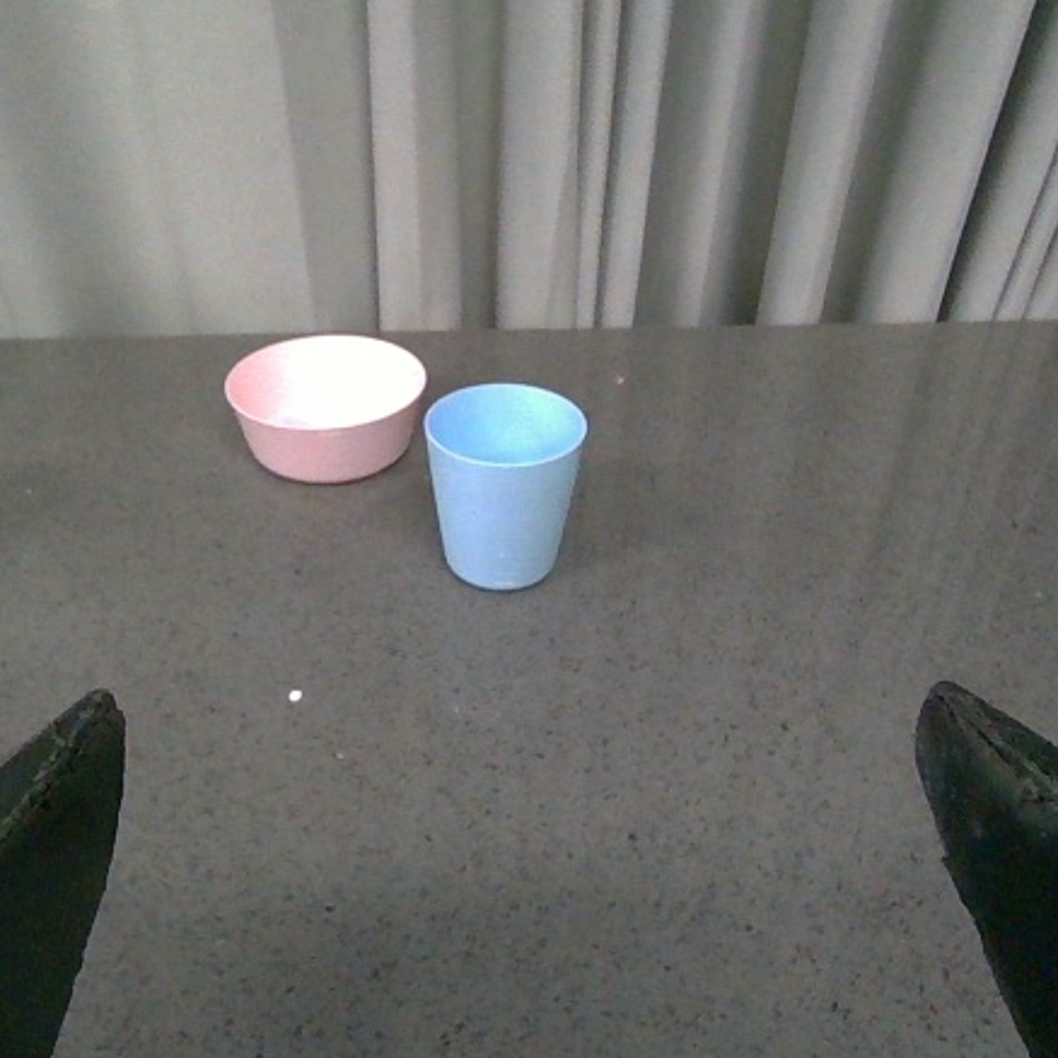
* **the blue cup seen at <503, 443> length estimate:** 103 millimeters
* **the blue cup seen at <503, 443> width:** 65 millimeters
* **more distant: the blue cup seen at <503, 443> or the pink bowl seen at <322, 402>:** the pink bowl
